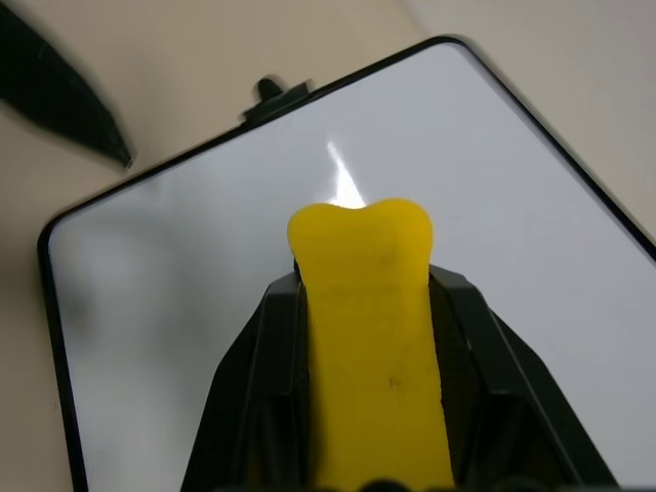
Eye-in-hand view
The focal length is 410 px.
Guess how far the point at column 573, row 165 is from the lens. I need it in centimetres. A rough figure will do. Reply in plain English. Answer: About 13 centimeters.
Guess how far the point at column 299, row 438 is from the lens. I need it in centimetres. A rough figure will do. Reply in plain English. Answer: About 6 centimeters.
Guess how far the point at column 414, row 433 is from the lens. I need it in centimetres. A rough figure will do. Reply in plain English. Answer: About 8 centimeters.
